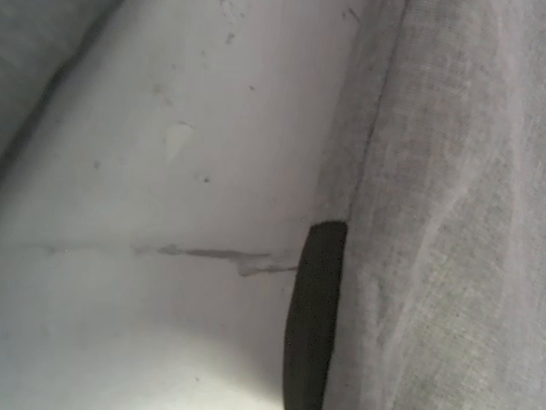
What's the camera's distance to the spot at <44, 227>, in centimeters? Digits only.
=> 11.0
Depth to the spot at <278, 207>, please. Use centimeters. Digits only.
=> 13.0
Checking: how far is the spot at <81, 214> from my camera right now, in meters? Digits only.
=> 0.112
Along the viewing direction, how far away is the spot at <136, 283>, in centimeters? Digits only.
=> 11.7
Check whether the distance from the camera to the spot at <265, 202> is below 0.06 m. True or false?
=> False.
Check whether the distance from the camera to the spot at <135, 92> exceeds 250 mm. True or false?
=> False.
